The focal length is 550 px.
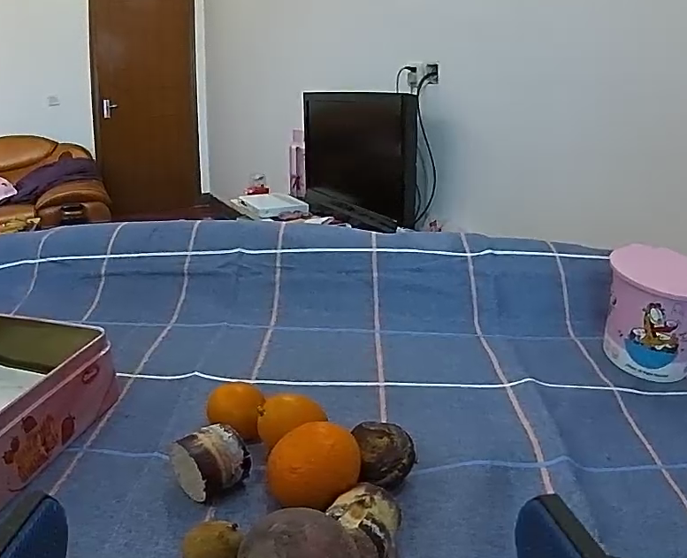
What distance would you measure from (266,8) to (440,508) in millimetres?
3235

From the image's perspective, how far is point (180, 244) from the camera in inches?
20.55

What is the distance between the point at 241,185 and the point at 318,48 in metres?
1.538

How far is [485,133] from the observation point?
1.582 metres

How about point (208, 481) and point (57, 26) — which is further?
point (57, 26)

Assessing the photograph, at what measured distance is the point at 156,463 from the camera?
10.91 inches

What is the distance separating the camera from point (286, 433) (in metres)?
0.277

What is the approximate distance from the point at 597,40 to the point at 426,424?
1.217 meters

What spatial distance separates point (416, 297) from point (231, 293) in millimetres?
168

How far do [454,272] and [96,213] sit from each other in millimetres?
3192

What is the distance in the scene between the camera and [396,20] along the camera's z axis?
6.141ft

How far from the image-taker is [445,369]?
0.392 m

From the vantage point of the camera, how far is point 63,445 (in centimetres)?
28.1

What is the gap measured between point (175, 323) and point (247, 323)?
0.064 m

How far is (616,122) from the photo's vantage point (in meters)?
1.151

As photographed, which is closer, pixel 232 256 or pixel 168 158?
pixel 232 256

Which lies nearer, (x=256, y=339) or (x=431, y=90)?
(x=256, y=339)

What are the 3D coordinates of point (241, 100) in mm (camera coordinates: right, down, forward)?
(-670, -1235, 3547)

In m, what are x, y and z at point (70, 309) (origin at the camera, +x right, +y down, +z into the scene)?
(-0.264, 0.025, 0.481)

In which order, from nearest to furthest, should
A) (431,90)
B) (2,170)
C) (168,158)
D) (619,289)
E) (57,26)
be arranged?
(619,289) → (431,90) → (2,170) → (57,26) → (168,158)

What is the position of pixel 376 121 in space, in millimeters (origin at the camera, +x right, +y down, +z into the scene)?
(118, -540, 1814)

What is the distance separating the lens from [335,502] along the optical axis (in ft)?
0.737

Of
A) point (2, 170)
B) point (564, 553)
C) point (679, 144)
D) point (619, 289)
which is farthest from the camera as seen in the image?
point (2, 170)
